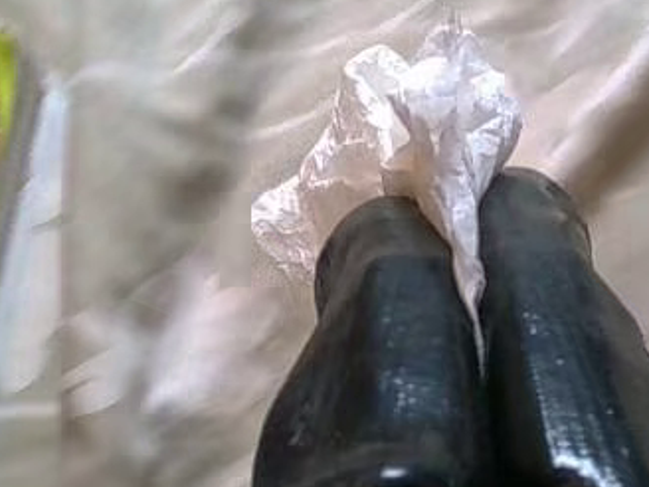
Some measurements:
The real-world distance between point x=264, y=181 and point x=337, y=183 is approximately seven centimetres.
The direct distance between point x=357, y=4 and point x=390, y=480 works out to sixteen centimetres.
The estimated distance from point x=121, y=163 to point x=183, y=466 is seven centimetres.
